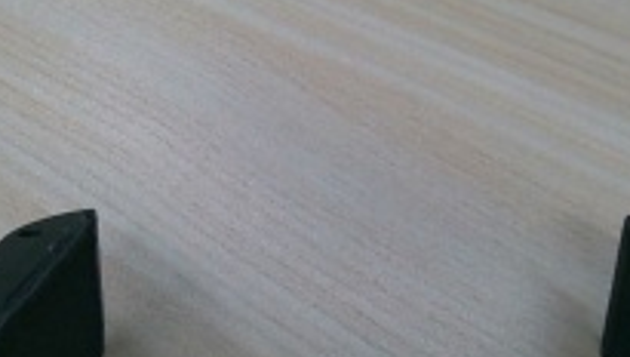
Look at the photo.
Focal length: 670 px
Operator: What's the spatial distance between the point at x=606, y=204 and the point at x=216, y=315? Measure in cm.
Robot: roughly 7.0 centimeters
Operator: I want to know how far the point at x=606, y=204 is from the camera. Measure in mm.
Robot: It's 119 millimeters away.
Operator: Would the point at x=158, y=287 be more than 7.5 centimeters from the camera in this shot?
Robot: Yes
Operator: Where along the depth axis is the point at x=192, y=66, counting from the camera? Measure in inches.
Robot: 5.2 inches from the camera.
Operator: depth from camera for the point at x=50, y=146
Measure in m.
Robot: I'd say 0.121 meters.
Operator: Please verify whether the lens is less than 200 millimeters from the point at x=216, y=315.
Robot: Yes
